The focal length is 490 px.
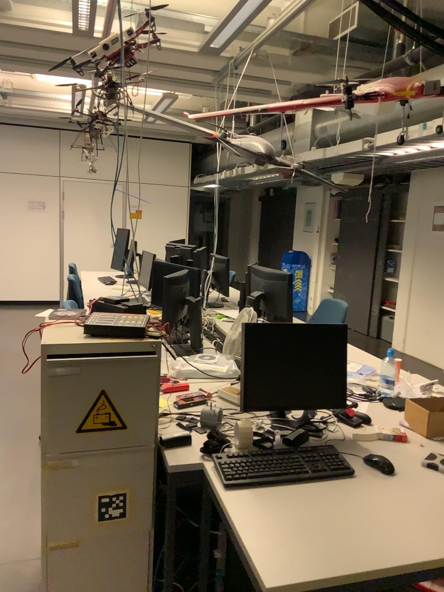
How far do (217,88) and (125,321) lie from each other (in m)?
2.95

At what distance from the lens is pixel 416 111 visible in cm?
331

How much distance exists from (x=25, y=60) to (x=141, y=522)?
3.81 metres

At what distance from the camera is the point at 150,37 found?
255 centimetres

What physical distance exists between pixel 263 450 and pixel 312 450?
0.18 meters

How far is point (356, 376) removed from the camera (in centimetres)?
268

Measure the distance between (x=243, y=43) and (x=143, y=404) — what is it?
2.95 metres

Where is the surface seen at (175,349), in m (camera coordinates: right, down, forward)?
(-0.26, 0.34, 2.80)

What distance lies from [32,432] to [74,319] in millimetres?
1947

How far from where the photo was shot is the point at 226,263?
4723 mm

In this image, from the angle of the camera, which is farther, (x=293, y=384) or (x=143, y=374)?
(x=293, y=384)

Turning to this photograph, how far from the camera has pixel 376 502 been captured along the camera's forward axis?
148 centimetres

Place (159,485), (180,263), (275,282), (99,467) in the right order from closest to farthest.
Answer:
(99,467) < (159,485) < (275,282) < (180,263)

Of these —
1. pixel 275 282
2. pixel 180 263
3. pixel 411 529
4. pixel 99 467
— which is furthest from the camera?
pixel 180 263

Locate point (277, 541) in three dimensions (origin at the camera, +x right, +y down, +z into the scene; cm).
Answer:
(15, 65, 127)

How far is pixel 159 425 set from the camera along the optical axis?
193cm

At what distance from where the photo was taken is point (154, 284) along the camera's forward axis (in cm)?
313

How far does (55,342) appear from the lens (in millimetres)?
1712

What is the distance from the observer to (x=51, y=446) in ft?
5.56

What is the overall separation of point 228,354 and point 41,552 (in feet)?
4.41

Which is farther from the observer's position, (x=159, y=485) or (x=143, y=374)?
(x=159, y=485)

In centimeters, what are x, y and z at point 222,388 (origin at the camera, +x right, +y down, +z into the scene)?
(0, 47, 235)
